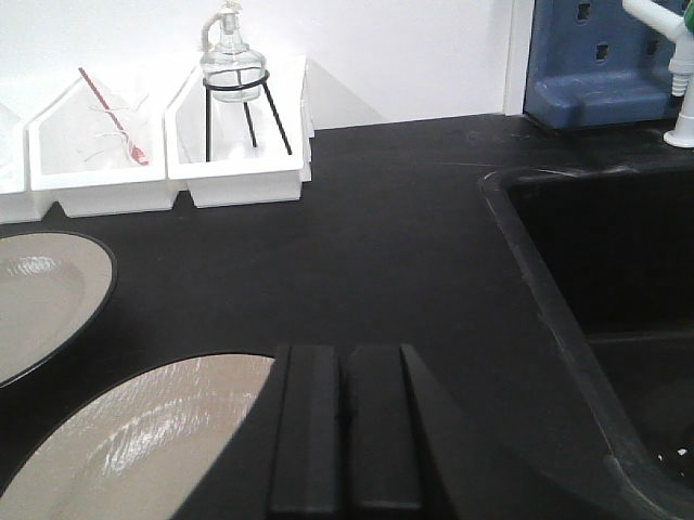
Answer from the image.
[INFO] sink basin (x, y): column 607, row 282
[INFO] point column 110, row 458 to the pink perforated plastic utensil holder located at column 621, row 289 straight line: pink perforated plastic utensil holder not found
